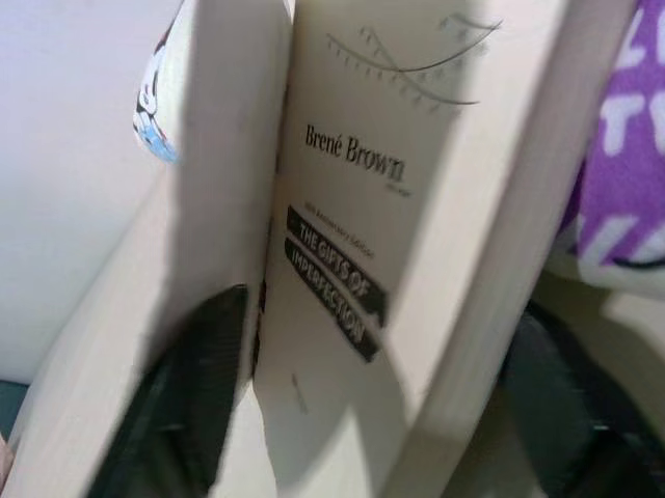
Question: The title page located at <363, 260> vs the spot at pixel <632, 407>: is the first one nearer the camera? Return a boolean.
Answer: False

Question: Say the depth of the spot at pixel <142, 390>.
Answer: Approximately 7.1 cm.

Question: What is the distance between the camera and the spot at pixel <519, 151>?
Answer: Approximately 7.1 cm.

